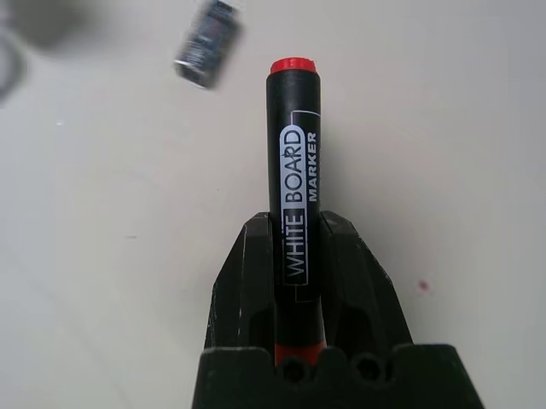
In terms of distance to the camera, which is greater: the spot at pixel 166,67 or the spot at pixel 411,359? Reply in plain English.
Looks like the spot at pixel 166,67.

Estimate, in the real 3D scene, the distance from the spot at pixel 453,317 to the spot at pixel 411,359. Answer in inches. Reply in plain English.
roughly 6.0 inches

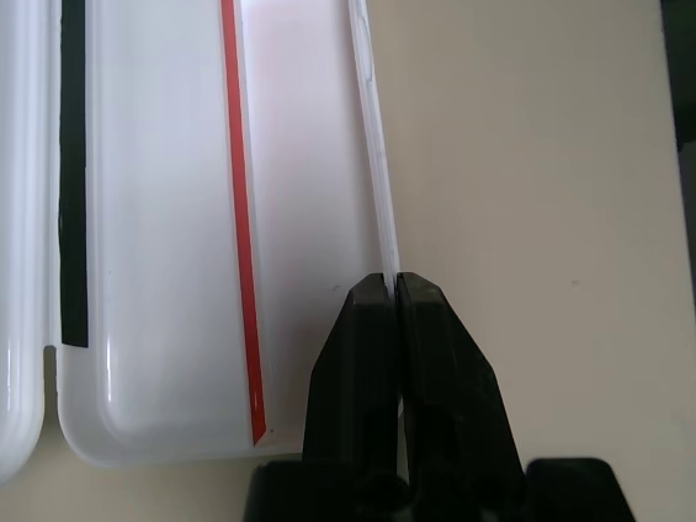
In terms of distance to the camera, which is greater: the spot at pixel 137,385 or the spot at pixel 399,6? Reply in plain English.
Looks like the spot at pixel 399,6.

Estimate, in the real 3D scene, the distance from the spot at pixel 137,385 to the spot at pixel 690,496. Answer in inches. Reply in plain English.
roughly 5.4 inches

